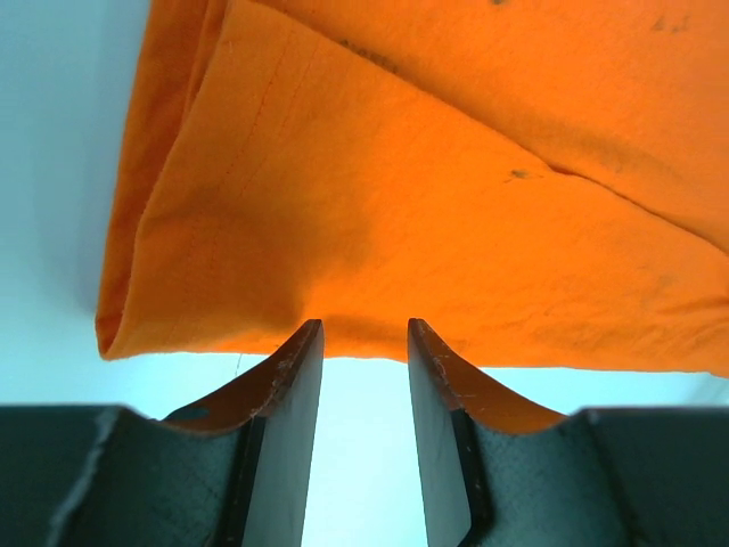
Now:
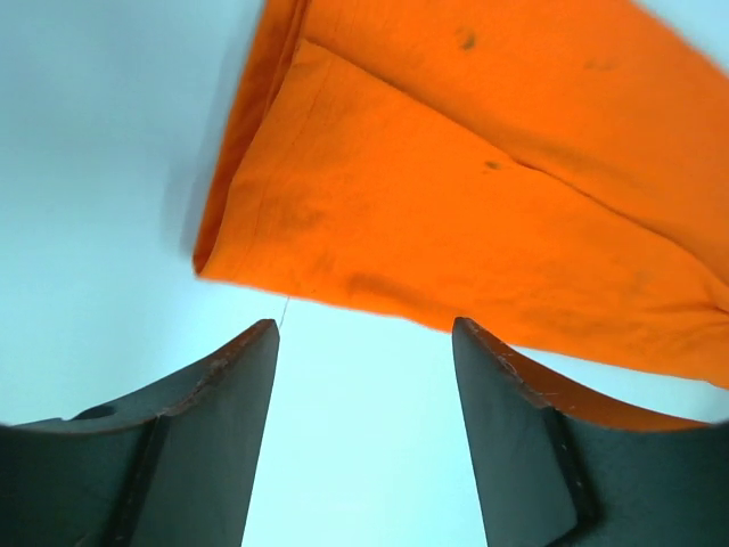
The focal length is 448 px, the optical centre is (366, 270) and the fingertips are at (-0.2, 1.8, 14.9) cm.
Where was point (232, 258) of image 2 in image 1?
[153, 320]
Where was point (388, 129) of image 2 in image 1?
[379, 133]
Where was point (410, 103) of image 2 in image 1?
[412, 95]
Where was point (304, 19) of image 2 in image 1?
out of view
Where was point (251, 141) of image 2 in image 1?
[166, 157]
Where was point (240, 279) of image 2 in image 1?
[170, 345]
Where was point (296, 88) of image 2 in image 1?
[232, 79]
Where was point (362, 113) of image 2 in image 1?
[340, 114]
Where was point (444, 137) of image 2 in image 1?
[458, 140]
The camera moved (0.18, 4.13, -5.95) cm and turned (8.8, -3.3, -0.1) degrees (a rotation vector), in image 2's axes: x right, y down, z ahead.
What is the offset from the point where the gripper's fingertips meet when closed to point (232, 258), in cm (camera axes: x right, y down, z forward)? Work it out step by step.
Match in image 1: (153, 320)
Lens distortion: small
With the camera's turn undone = (153, 320) rotated by (-8.8, 3.3, 0.1) degrees = (178, 389)
Disparity in y = 389 - 258 = 131 px
Pixels from centre = 389 - 270 = 119 px
Depth = (focal length * move down - pixels from centre * move ahead) / disparity = (448 * 4.13 - 119 * (-5.95)) / 131 = (1850.24 - (-708.05)) / 131 = 2558.29 / 131 = 19.5 cm
Right of the camera = (x - centre x) * depth / focal length = (232 - 366) * 19.5 / 448 = -5.8 cm
Down from the camera = (y - centre y) * depth / focal length = (258 - 270) * 19.5 / 448 = -0.5 cm
From the fingertips = (right, down, depth) - fingertips = (-5.8, -0.5, 19.5) - (-0.2, 1.8, 14.9) = (-5.6, -2.3, 4.6) cm
Between the fingers? no
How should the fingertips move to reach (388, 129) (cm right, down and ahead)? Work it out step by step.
Match in image 1: (379, 133)
Lens distortion: small
With the camera's turn undone = (379, 133) rotated by (-8.8, 3.3, 0.1) degrees = (404, 205)
Disparity in y = 205 - 129 = 76 px
Pixels from centre = 205 - 270 = -65 px
Depth = (focal length * move down - pixels from centre * move ahead) / disparity = (448 * 4.13 - (-65) * (-5.95)) / 76 = (1850.24 - 386.75) / 76 = 1463.49 / 76 = 19.3 cm
Right of the camera = (x - centre x) * depth / focal length = (388 - 366) * 19.3 / 448 = 0.9 cm
Down from the camera = (y - centre y) * depth / focal length = (129 - 270) * 19.3 / 448 = -6.1 cm
From the fingertips = (right, down, depth) - fingertips = (0.9, -6.1, 19.3) - (-0.2, 1.8, 14.9) = (1.1, -7.9, 4.4) cm
Between the fingers? no
